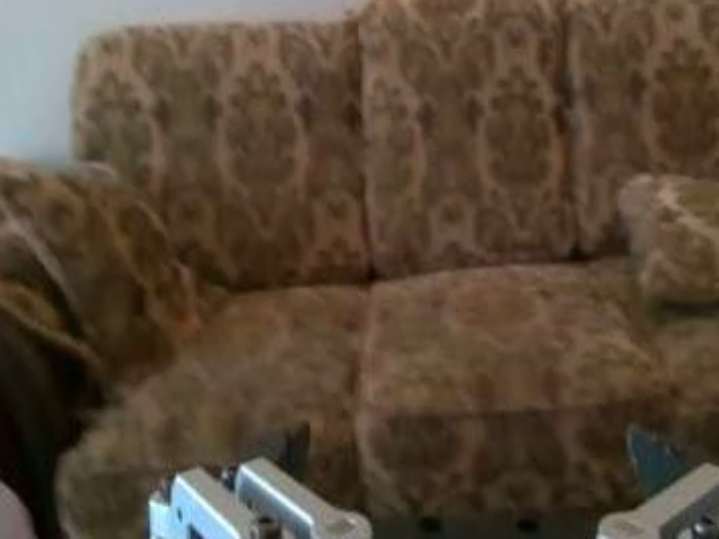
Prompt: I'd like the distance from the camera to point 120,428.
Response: 122cm

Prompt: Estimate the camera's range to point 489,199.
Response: 166cm

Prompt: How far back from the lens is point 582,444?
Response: 111cm

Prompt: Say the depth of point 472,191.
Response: 166cm

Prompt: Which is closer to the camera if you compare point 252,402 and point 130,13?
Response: Point 252,402

